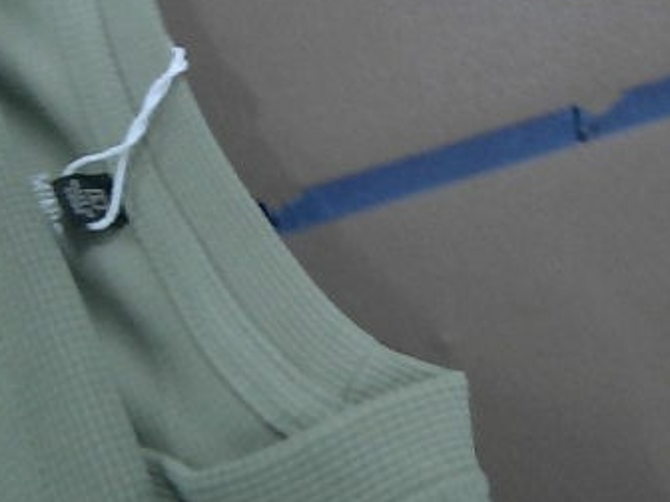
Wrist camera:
Prompt: What's the depth to point (485, 359)?
Response: 8.3 inches.

Prompt: Check whether the distance from the camera to point (553, 379) exceeds 4 inches. (Y/N)
Response: Y.

Prompt: Let me know the depth of point (232, 208).
Response: 8.4 inches.

Prompt: Depth to point (379, 427), please.
Response: 6.7 inches.

Prompt: From the camera, how far is point (547, 501)?
Response: 7.9 inches.

Prompt: How far do you reckon point (547, 501) is from point (485, 359)?
Response: 1.3 inches.

Prompt: Say the depth of point (573, 499).
Response: 7.9 inches.

